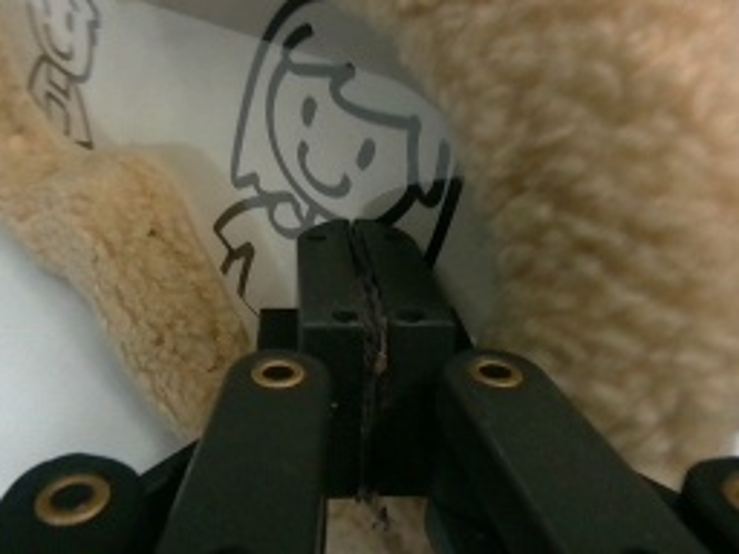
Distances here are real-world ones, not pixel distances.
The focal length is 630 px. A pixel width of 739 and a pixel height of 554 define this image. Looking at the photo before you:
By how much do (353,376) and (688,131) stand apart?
5.0cm

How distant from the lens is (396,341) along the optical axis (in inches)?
3.20

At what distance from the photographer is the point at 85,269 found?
0.480 feet

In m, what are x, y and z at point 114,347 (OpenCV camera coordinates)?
(-0.062, 0.017, 0.147)

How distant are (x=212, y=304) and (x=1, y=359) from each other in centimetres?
5.7

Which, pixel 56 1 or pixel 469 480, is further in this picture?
pixel 56 1

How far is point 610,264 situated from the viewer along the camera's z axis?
0.082 metres

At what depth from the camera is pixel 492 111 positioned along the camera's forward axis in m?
0.084

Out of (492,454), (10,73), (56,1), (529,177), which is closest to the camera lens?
(492,454)

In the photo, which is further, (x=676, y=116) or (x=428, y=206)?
(x=428, y=206)

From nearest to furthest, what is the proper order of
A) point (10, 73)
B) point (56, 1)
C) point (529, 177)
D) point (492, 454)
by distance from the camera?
point (492, 454), point (529, 177), point (56, 1), point (10, 73)

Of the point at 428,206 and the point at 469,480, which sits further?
the point at 428,206

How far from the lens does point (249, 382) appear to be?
7.2cm

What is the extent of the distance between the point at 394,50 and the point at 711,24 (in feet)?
0.136

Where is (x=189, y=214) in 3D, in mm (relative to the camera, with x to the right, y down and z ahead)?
(-46, -16, 155)

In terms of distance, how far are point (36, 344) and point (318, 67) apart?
10.3 centimetres

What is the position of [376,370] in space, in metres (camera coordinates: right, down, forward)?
(0.001, 0.012, 0.084)

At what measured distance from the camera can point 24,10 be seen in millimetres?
172

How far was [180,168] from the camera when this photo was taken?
154 mm

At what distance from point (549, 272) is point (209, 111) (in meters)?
0.087

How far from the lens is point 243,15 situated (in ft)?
0.378

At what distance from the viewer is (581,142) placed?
0.080 m
